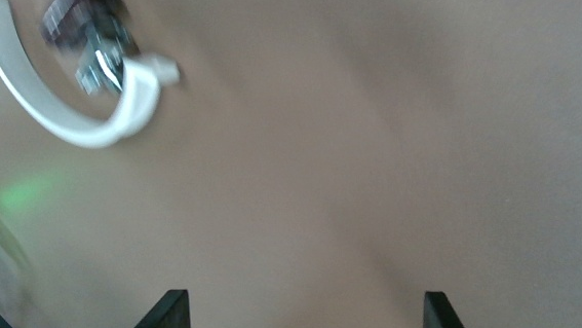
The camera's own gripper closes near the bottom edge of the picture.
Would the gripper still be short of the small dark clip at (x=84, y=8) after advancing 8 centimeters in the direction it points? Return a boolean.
True
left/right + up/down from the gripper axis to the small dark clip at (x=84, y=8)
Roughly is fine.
Left by 15 centimeters, up by 16 centimeters.
